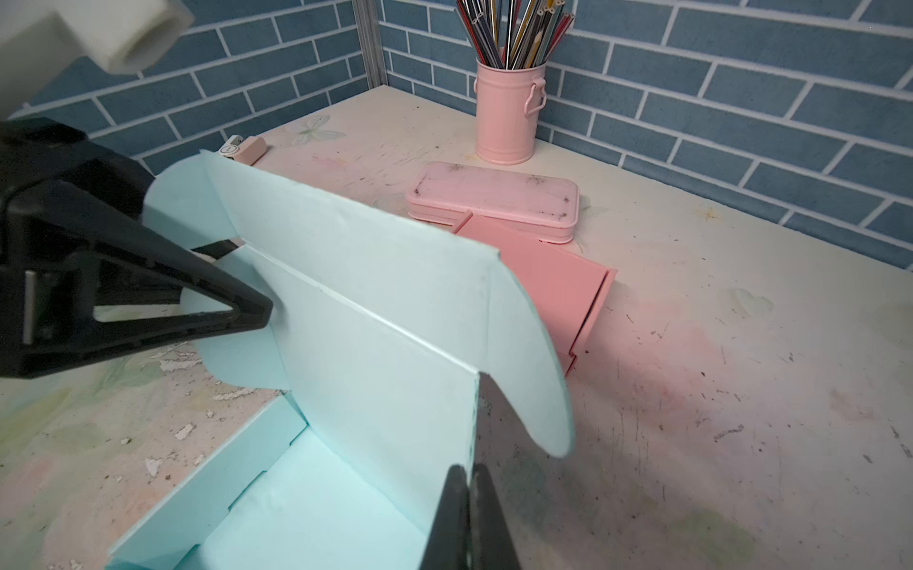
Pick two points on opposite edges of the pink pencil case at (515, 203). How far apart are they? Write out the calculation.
Actual span: about 19.6 cm
Opposite edges: (411, 188), (577, 213)
Span in pixels = sqrt((577 - 411)^2 + (213 - 188)^2) = 168 px
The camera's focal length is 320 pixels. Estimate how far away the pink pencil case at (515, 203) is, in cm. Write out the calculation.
Distance = focal length * actual span / span in pixels = 320 * 19.6 / 168 = 37.3 cm
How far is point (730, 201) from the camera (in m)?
0.446
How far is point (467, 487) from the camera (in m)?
0.085
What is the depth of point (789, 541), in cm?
20.1
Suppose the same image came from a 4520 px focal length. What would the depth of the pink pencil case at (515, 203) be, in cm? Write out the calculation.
Distance = focal length * actual span / span in pixels = 4520 * 19.6 / 168 = 527.3 cm
